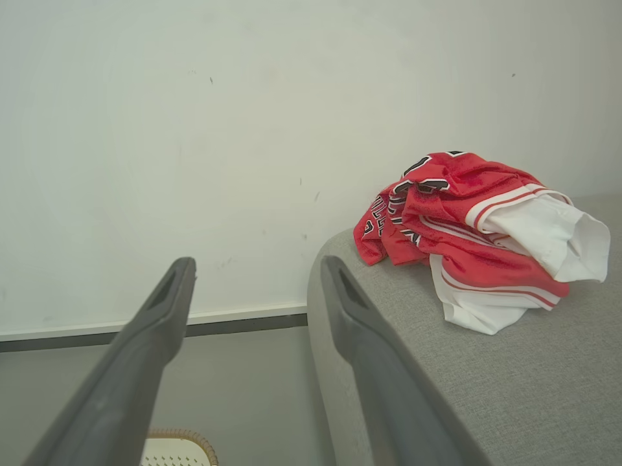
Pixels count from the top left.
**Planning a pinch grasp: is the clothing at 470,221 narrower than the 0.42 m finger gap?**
Yes.

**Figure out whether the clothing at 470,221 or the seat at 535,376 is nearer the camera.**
seat

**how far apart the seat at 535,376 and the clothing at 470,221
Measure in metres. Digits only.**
0.147

